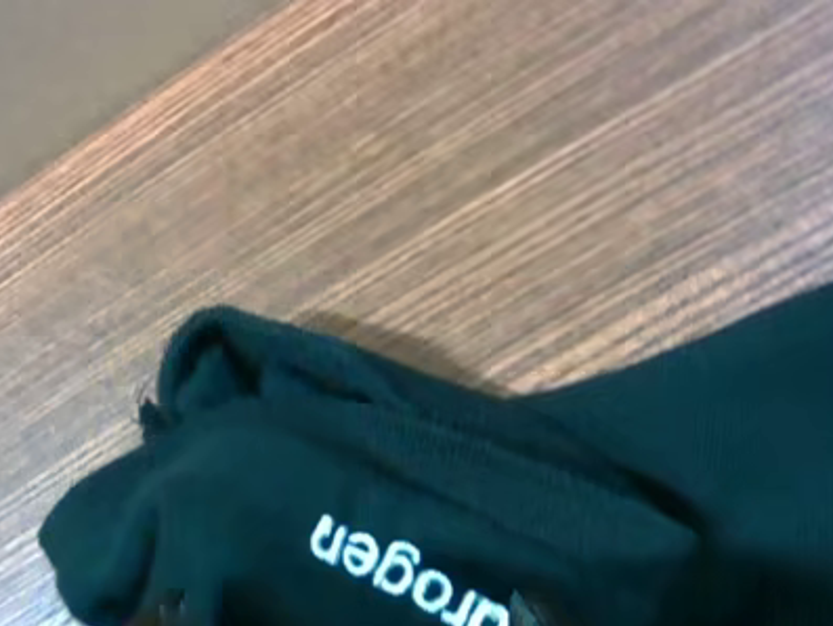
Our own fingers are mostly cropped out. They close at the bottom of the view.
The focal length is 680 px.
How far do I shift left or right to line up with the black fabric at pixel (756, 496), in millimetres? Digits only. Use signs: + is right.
71
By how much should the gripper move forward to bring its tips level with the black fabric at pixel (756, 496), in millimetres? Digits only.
27
